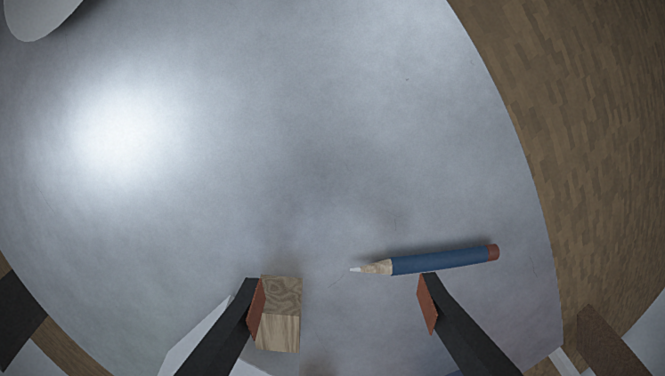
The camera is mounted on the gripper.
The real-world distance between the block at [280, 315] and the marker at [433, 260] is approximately 0.109 m.
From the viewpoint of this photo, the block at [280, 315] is 0.161 m away.
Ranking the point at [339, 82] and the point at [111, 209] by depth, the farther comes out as the point at [111, 209].
